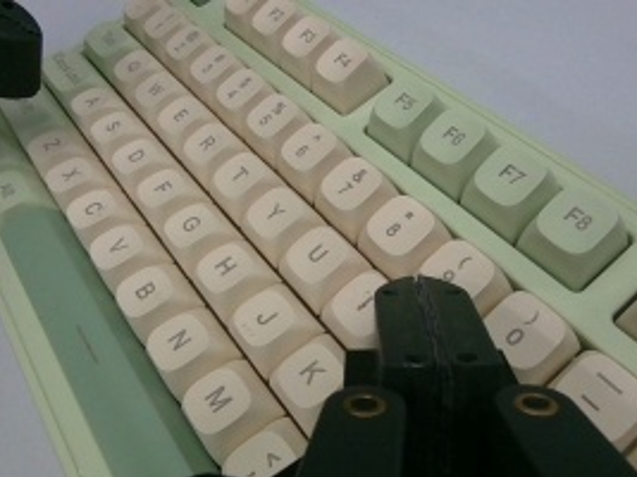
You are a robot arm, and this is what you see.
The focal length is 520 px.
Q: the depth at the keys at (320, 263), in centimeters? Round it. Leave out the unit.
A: 12
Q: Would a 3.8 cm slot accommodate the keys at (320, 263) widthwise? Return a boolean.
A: True
